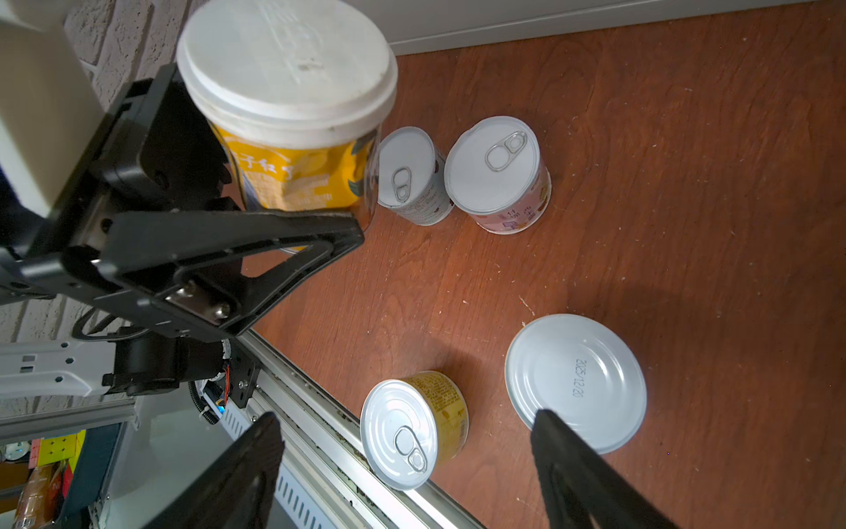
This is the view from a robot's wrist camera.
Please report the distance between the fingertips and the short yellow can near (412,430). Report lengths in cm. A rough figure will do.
Roughly 16 cm
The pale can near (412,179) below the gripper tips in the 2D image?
No
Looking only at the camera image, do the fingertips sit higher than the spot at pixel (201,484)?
Yes
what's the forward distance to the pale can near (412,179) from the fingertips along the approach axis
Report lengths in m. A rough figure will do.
Roughly 0.21 m
